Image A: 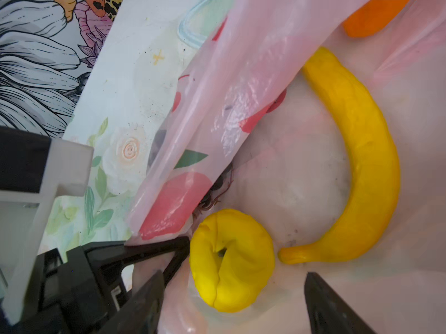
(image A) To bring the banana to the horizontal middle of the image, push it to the left.
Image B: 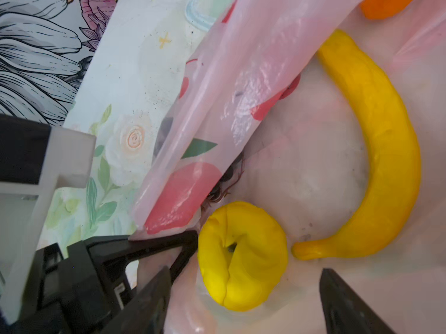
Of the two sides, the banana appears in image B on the right.
